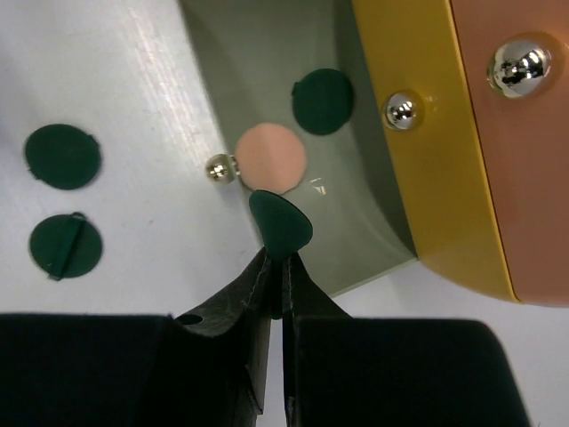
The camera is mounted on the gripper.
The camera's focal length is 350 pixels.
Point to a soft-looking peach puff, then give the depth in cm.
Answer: <271, 158>, 28 cm
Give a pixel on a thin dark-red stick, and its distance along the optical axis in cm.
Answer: not found
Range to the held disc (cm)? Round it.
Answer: 14
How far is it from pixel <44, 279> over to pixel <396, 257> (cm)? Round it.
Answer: 28
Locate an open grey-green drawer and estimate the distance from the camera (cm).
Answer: <258, 53>, 26 cm
